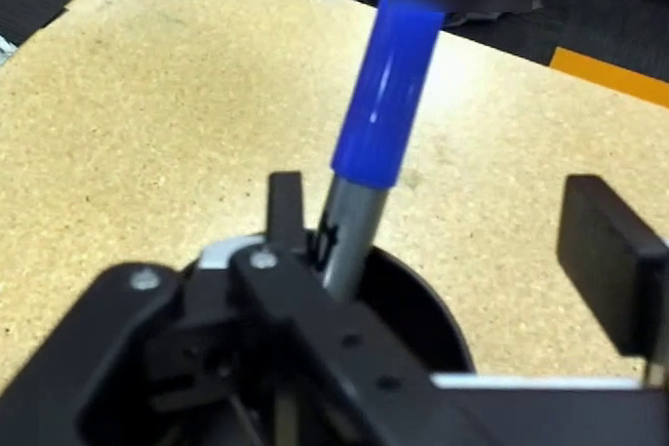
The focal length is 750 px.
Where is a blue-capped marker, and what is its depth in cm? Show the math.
Location: (408, 21)
Edges: (339, 136), (404, 156)
Apparent span = √((404 − 339)² + (156 − 136)²) = 68 px
Physical span ≈ 1.6 cm
Distance = focal length × physical span ÷ apparent span = 750 × 1.6 ÷ 68 = 17.6 cm
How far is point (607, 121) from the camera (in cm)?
37.4
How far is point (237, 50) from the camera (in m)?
0.404
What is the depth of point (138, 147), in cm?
35.7
